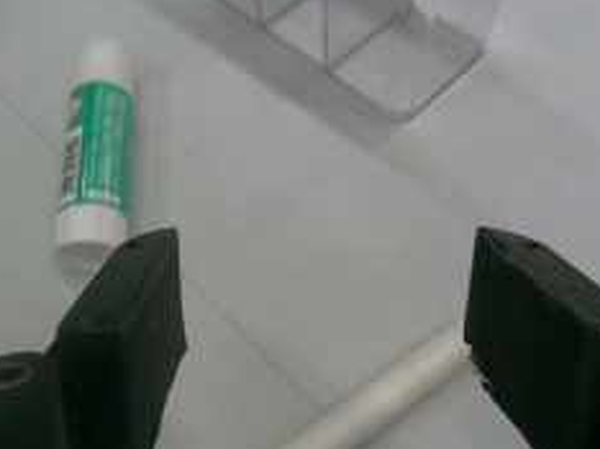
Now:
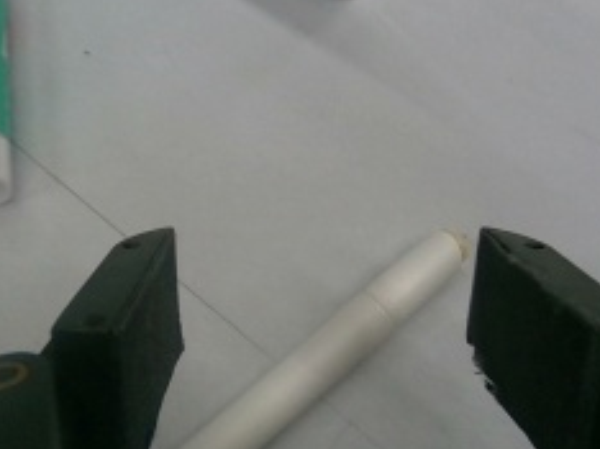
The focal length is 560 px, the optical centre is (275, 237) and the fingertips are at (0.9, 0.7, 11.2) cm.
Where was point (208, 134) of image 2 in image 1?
[281, 225]
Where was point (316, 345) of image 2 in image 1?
[358, 401]
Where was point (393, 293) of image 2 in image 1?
[425, 364]
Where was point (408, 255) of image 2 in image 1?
[440, 334]
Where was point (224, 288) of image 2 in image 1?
[286, 350]
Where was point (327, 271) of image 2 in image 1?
[371, 343]
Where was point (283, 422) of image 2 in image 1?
out of view
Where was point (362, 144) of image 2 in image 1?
[407, 241]
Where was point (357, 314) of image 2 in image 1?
[394, 379]
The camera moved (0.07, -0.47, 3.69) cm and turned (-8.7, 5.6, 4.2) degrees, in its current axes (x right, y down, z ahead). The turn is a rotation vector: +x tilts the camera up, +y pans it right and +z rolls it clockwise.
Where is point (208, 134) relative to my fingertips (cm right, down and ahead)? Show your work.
Match in image 1: (281, 225)
Lens distortion: small
With the camera's turn undone = (281, 225) rotated by (8.7, -5.6, -4.2) degrees = (222, 140)
Shift in x = 222 - 208 = 14 px
Pixels from centre = 222 - 275 = -53 px
Depth = (focal length × move right - pixels from centre × move ahead) / shift = (560 × 0.07 - (-53) × 3.69) / 14 = (39.2 - (-195.57)) / 14 = 234.77 / 14 = 16.8 cm
Right of the camera = (x - centre x) × depth / focal length = (208 - 275) × 16.8 / 560 = -2.0 cm
Down from the camera = (y - centre y) × depth / focal length = (134 - 237) × 16.8 / 560 = -3.1 cm
From the fingertips = (right, down, depth) - fingertips = (-2.0, -3.1, 16.8) - (0.9, 0.7, 11.2) = (-2.9, -3.8, 5.6) cm
Between the fingers? no
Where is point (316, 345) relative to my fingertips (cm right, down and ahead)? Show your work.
Match in image 1: (358, 401)
Lens distortion: small
With the camera's turn undone = (358, 401) rotated by (8.7, -5.6, -4.2) degrees = (309, 307)
Shift in y = 307 - 345 = -38 px
Pixels from centre = 307 - 237 = 70 px
Depth = (focal length × move down - pixels from centre × move ahead) / shift = (560 × (-0.47) - 70 × 3.69) / (-38) = (-263.2 - 258.3) / (-38) = -521.5 / (-38) = 13.7 cm
Right of the camera = (x - centre x) × depth / focal length = (316 - 275) × 13.7 / 560 = 1.0 cm
Down from the camera = (y - centre y) × depth / focal length = (345 - 237) × 13.7 / 560 = 2.6 cm
From the fingertips = (right, down, depth) - fingertips = (1.0, 2.6, 13.7) - (0.9, 0.7, 11.2) = (0.1, 1.9, 2.5) cm
Between the fingers? no
